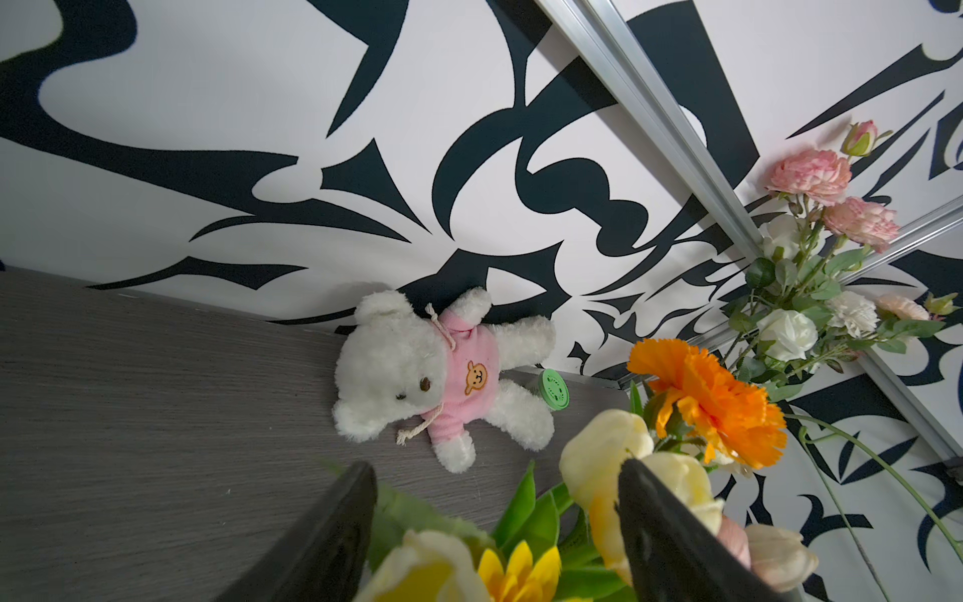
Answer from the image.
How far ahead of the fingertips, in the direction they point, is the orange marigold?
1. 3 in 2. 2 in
2
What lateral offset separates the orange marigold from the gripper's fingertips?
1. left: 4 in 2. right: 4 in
2
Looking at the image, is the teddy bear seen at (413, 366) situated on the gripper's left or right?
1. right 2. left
2
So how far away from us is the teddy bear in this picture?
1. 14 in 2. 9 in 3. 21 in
1
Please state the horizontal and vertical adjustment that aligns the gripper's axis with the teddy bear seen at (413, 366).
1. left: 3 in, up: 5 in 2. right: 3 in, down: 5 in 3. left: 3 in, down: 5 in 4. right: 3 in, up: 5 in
3
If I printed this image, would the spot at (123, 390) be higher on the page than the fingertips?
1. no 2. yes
2
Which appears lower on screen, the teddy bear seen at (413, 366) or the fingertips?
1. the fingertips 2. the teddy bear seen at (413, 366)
1
